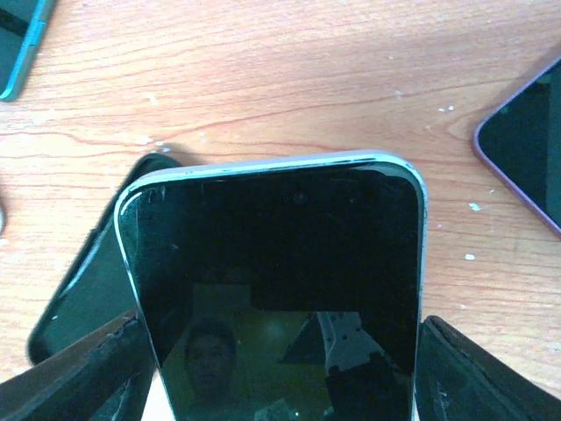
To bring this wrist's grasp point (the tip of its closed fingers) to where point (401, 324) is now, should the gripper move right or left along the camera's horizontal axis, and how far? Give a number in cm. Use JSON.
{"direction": "right", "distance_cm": 3.0}

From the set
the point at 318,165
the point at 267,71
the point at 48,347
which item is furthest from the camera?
the point at 48,347

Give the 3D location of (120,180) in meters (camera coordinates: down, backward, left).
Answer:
(-0.017, -0.205, 0.096)

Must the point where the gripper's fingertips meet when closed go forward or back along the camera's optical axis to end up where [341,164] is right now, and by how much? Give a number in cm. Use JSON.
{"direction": "back", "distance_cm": 1.7}

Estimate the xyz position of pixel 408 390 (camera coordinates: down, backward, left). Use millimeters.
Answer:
(50, -94, -36)

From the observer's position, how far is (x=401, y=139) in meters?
0.17

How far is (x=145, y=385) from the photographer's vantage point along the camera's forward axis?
0.09 m

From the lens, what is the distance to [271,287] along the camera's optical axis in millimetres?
88

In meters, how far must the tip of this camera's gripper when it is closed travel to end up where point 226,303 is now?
0.02

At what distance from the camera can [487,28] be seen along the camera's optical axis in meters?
0.16

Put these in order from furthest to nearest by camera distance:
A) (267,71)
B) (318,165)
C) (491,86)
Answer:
(267,71) > (491,86) > (318,165)

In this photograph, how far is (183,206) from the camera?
0.08 m

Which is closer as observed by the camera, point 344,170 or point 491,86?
point 344,170

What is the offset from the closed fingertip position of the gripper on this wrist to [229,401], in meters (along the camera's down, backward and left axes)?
(0.021, 0.000, 0.016)

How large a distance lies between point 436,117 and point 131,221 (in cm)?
14.4

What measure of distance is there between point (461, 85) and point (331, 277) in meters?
0.13

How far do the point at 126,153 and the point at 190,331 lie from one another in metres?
0.15

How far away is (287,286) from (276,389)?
3.2 centimetres

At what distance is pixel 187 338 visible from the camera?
0.298 ft

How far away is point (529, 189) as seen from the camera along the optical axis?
0.15 meters

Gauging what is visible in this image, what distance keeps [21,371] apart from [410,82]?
0.945ft

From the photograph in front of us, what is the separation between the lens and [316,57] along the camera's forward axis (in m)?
0.18

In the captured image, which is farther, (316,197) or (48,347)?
(48,347)

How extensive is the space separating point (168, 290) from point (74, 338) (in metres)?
0.16

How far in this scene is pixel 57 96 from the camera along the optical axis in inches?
8.65

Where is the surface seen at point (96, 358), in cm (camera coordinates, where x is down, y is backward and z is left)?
(3.0, -6.8, 3.7)
